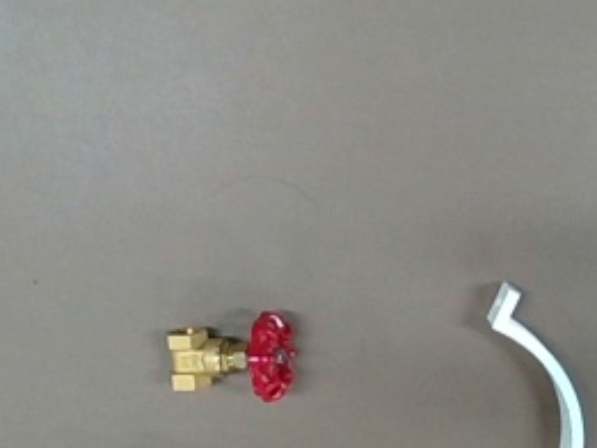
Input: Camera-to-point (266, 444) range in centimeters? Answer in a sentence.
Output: The depth is 54.6 centimeters.
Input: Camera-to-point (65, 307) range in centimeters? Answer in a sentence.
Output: The depth is 54.5 centimeters.
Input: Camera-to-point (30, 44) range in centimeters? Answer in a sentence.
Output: The depth is 53.3 centimeters.
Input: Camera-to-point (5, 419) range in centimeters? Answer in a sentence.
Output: The depth is 55.2 centimeters.
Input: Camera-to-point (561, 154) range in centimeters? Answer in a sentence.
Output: The depth is 52.4 centimeters.
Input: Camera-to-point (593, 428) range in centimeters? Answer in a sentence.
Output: The depth is 53.5 centimeters.
